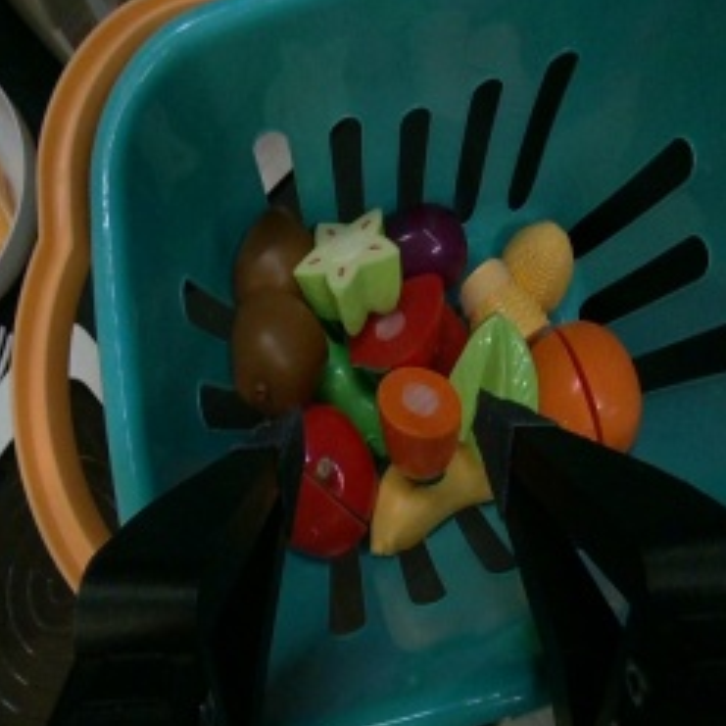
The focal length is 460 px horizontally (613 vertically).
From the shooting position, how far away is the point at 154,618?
70 millimetres

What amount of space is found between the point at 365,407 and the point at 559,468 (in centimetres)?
13.2

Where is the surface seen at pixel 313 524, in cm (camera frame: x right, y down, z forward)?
(-2.1, 5.2, 19.8)

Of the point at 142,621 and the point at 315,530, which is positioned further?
the point at 315,530

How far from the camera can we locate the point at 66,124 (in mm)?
153

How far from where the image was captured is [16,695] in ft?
0.71

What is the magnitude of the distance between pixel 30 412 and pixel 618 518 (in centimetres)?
15.5

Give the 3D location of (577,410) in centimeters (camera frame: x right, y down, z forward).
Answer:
(9.0, 1.5, 19.2)

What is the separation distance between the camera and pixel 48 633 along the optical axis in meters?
0.22

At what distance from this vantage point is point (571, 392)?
0.19 m

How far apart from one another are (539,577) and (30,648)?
0.23m

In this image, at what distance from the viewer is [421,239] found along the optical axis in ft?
0.73

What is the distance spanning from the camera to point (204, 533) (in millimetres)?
80

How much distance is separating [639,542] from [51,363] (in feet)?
0.52

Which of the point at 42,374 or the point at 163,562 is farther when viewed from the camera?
the point at 42,374

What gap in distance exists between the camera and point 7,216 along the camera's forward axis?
0.27 metres

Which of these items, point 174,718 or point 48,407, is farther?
point 48,407
